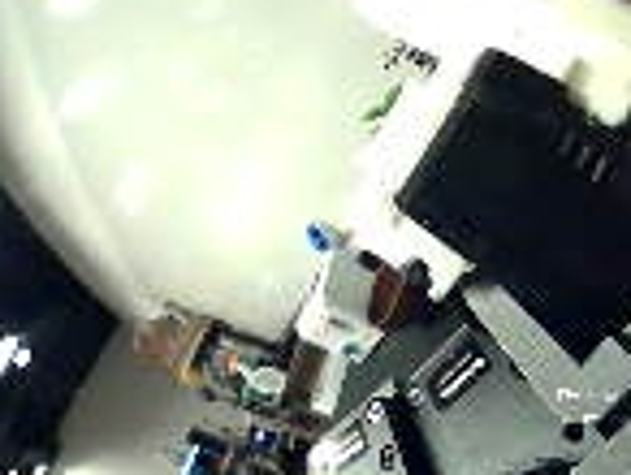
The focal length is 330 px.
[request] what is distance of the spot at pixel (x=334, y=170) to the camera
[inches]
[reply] Approx. 33.4 in.
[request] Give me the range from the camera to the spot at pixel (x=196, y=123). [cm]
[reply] Approx. 86.0 cm.
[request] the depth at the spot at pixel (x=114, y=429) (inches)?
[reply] Approx. 191.9 in.
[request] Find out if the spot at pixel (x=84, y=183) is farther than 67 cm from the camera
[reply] Yes.
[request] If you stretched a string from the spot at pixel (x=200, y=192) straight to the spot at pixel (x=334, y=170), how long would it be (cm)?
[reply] Approx. 54.1 cm.
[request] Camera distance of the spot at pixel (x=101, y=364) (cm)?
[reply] Approx. 547.9 cm.
